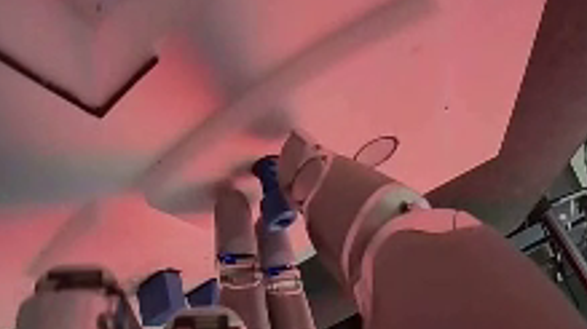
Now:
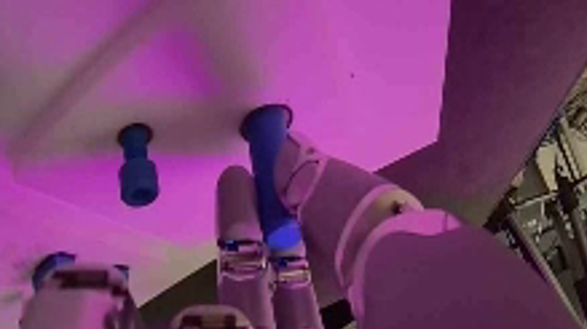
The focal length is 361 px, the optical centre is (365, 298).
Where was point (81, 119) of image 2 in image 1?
[218, 152]
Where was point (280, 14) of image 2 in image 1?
[404, 62]
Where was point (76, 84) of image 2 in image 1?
[217, 120]
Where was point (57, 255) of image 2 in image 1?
[160, 276]
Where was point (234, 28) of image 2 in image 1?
[367, 74]
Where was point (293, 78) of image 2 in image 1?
[403, 115]
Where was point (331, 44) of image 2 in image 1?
[436, 84]
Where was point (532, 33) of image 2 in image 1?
out of view
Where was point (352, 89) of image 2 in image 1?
[443, 119]
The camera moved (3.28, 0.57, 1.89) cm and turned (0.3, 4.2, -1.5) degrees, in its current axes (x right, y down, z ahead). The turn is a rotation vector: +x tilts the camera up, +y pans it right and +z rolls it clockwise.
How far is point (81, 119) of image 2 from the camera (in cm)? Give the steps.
In image 1: (218, 152)
Lens distortion: too large to triangulate
Depth: about 8.5 cm
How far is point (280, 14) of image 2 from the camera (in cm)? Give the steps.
In image 1: (404, 62)
Lens distortion: too large to triangulate
Depth: about 9.5 cm
